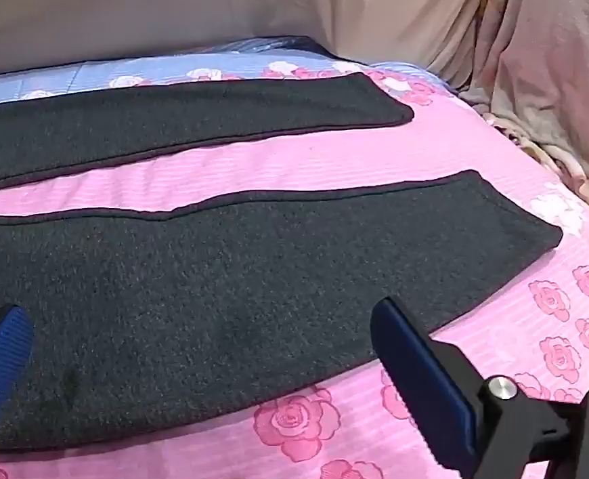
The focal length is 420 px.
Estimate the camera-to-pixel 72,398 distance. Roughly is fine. About 15 cm
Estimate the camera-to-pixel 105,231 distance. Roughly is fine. About 23 cm
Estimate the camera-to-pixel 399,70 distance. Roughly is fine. About 55 cm
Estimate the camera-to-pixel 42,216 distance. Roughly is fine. About 22 cm
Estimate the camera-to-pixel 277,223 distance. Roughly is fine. About 26 cm
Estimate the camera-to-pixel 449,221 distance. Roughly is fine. About 29 cm
